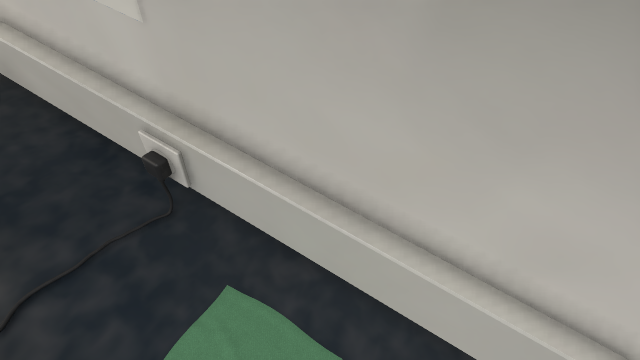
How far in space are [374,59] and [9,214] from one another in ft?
2.149

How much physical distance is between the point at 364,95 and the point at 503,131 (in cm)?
11.9

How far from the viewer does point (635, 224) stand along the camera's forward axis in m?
0.207

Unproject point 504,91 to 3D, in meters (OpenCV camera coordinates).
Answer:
(0.137, -0.066, 0.194)

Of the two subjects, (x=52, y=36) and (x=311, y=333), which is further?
(x=52, y=36)

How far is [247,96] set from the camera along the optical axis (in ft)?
1.055

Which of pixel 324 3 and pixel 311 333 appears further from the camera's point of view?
pixel 311 333

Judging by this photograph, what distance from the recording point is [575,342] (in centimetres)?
29.3

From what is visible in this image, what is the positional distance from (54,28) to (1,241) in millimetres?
362

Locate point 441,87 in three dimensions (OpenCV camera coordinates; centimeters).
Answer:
(9.9, -7.5, 21.2)

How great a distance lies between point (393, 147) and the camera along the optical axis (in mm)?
268

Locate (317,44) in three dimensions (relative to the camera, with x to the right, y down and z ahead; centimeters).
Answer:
(-0.2, -12.4, 23.9)

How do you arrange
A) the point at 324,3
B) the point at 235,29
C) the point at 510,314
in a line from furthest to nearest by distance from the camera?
1. the point at 510,314
2. the point at 235,29
3. the point at 324,3

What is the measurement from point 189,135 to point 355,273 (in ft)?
1.059

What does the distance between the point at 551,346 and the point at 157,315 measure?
1.687ft

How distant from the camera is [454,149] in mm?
239

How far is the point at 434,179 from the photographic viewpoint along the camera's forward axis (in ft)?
0.881

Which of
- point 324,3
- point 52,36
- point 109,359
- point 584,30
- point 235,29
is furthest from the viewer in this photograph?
point 52,36

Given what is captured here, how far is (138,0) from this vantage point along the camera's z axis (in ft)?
1.014

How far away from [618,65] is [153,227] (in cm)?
61.3

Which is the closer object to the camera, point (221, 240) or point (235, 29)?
point (235, 29)

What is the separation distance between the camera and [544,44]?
0.551 feet

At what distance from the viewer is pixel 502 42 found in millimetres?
177
